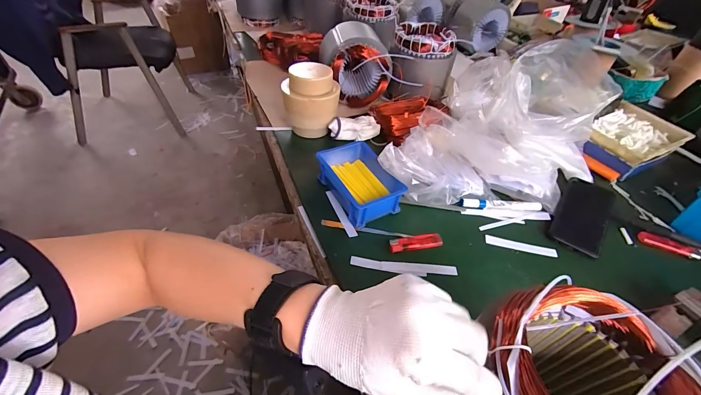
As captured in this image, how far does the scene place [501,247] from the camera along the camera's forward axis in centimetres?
51.1

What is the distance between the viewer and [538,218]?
554 millimetres

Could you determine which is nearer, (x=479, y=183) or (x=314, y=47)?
(x=479, y=183)

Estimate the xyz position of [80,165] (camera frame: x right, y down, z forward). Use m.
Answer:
(-1.627, -0.190, 1.908)

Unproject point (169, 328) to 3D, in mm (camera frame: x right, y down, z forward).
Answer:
(-647, 469, 1133)

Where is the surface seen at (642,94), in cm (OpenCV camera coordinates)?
(85.4, -30.1, 92.5)

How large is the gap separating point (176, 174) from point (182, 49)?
114.8cm

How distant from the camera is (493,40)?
113.5 cm

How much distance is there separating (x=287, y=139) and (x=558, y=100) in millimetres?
637

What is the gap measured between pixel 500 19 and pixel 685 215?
2.674 ft

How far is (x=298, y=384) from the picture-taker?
40.54 inches

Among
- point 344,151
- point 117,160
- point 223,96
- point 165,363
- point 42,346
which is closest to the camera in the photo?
point 42,346

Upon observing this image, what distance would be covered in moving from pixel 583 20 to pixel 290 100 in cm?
106.0

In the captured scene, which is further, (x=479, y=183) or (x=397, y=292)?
(x=479, y=183)

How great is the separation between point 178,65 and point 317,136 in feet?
7.242

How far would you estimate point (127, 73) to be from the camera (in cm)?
218.6

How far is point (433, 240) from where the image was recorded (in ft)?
1.615

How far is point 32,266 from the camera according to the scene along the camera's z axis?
205 millimetres

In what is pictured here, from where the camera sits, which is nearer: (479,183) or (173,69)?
(479,183)

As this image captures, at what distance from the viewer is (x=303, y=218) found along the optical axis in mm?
522

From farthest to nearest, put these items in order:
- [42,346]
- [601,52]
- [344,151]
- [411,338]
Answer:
[601,52], [344,151], [42,346], [411,338]

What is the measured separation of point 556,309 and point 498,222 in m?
0.289

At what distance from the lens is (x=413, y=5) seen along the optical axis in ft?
3.638
